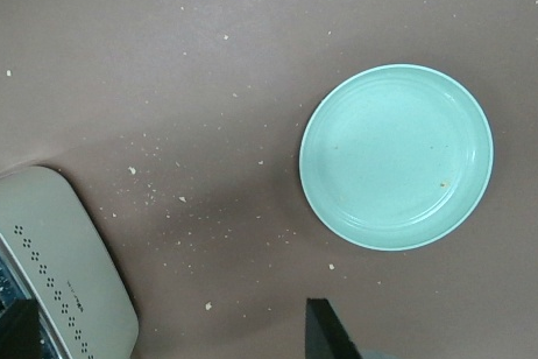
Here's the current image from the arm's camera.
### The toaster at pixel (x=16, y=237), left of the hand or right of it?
The toaster at pixel (x=16, y=237)? left.

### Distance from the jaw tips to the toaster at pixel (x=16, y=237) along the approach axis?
Close to 20.3 centimetres.

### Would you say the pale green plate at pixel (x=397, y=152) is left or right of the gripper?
It's right for the pale green plate at pixel (x=397, y=152).

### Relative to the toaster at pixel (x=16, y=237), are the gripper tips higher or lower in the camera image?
The gripper tips are lower in the camera image.

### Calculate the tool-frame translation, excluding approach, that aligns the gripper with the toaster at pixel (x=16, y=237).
To line the gripper up with the toaster at pixel (x=16, y=237) in its own frame, it should move 14.3 centimetres to the left and 3.8 centimetres down.

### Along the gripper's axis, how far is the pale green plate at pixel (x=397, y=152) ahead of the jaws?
Looks like 32.3 centimetres.

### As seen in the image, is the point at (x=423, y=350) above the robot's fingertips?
No.

